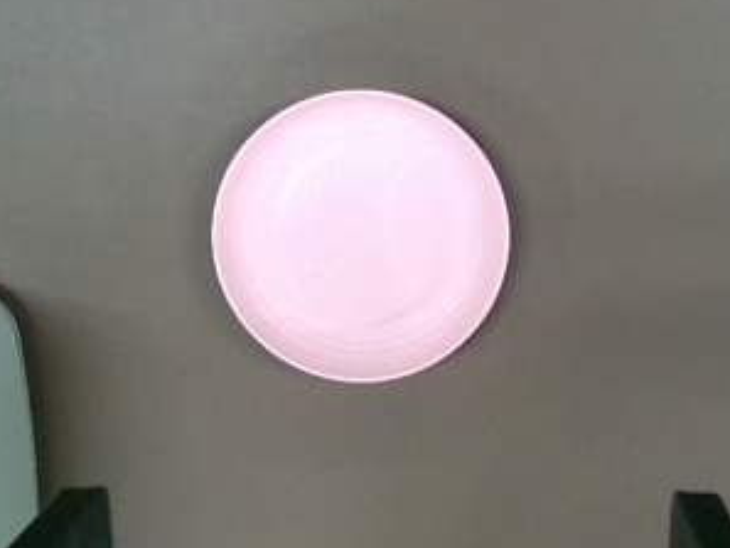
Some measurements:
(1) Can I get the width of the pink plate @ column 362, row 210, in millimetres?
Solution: Around 200 mm, I'd say.
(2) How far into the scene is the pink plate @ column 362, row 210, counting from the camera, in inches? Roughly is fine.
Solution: The depth is 26 in.
